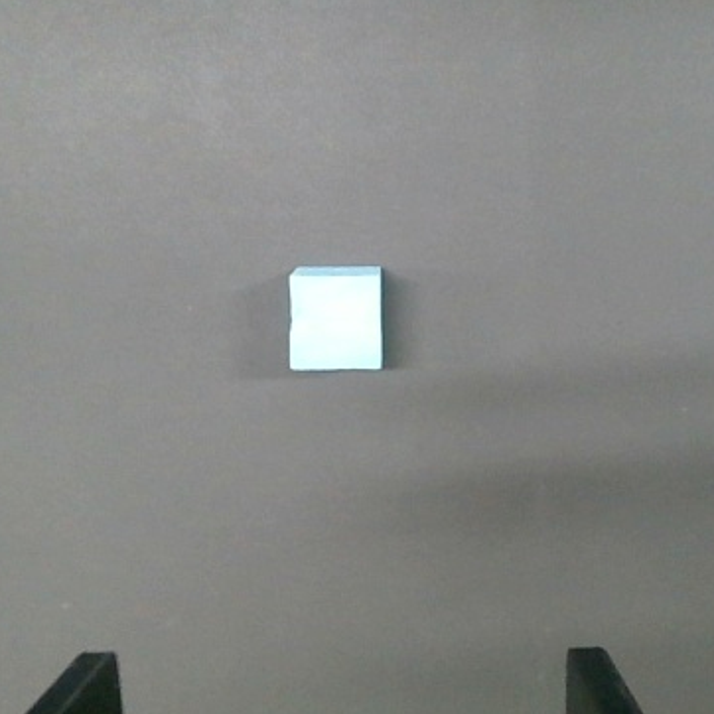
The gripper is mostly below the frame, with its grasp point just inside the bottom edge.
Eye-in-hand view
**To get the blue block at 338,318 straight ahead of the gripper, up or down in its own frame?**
Up.

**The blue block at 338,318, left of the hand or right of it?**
Left.

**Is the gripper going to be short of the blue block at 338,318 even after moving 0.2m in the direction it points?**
Yes.

